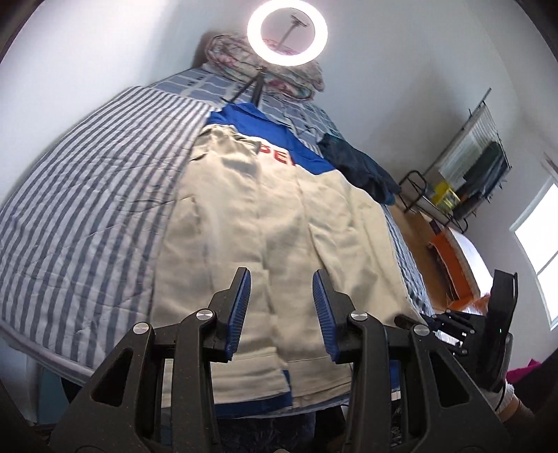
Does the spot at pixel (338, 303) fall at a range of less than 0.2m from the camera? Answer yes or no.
yes
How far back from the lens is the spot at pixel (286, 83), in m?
about 1.029m
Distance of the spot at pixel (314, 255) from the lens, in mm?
about 357mm
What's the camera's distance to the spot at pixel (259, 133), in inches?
about 22.0in
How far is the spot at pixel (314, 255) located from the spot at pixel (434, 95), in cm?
about 219.3cm
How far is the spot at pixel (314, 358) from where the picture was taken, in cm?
about 22.9cm
